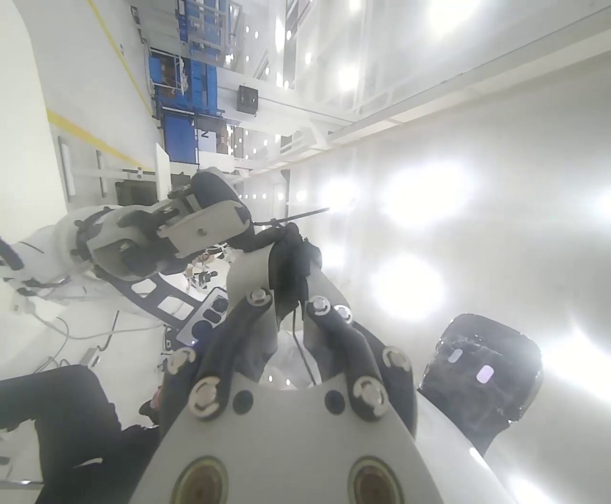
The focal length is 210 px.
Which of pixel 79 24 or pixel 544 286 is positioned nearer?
pixel 79 24

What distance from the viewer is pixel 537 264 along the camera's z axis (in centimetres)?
257.0

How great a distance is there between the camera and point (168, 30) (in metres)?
3.766

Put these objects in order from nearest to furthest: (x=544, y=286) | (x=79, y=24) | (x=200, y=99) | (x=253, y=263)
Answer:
(x=253, y=263) < (x=79, y=24) < (x=544, y=286) < (x=200, y=99)

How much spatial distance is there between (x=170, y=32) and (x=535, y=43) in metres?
5.343

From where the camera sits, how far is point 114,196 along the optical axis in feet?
8.391

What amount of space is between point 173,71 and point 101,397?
5639 mm

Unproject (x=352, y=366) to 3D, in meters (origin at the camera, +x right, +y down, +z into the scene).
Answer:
(0.018, 0.037, 0.067)

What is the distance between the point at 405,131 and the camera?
392.2 cm

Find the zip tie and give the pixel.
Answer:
(310, 214)

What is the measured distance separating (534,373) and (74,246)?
0.684 m

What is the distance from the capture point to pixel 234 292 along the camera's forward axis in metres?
0.121

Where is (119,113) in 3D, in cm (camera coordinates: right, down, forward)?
(-229.5, -179.1, 279.5)

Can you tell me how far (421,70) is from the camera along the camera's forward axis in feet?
11.382

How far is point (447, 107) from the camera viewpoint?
3.365 metres

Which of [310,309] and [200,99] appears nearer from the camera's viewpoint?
[310,309]

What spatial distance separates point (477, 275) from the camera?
9.989ft

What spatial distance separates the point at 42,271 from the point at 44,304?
1.297 ft
